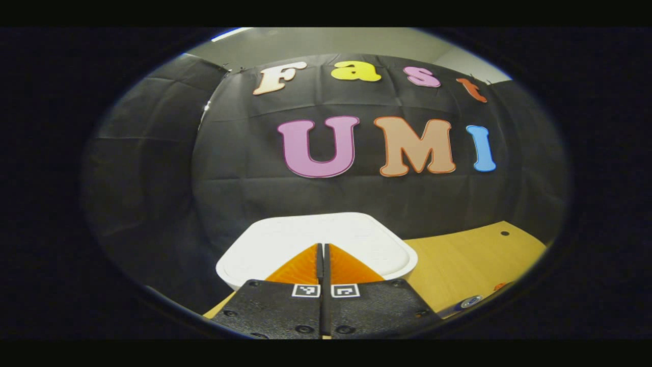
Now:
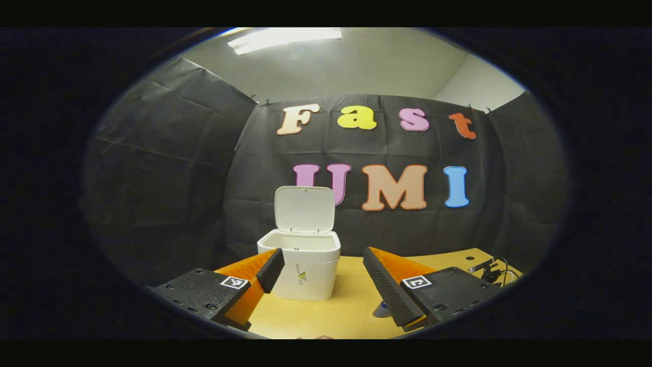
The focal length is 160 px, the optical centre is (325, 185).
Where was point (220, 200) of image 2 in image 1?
[191, 186]
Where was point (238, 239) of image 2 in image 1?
[221, 232]
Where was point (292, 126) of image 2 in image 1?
[273, 83]
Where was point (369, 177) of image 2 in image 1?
[385, 132]
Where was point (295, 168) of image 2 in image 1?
[281, 128]
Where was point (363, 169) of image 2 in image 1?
[376, 122]
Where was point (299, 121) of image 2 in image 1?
[282, 78]
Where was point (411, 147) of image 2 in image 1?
[427, 100]
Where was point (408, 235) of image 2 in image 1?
[436, 207]
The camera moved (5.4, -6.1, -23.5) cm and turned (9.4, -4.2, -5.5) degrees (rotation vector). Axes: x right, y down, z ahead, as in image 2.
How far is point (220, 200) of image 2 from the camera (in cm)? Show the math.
Same point in image 1: (191, 186)
Lens distortion: too large to triangulate
Depth ≈ 83.6 cm
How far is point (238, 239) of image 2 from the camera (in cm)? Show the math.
Same point in image 1: (221, 232)
Lens distortion: too large to triangulate
Depth ≈ 83.6 cm
